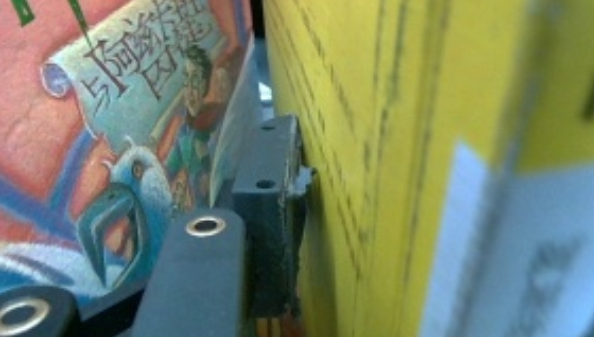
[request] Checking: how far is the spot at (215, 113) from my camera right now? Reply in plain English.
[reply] The depth is 155 millimeters.
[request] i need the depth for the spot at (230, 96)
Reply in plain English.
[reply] Maybe 167 millimeters.
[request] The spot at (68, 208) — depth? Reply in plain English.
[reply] 87 millimeters, roughly.
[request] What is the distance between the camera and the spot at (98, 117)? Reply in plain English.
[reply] Depth: 96 millimeters.
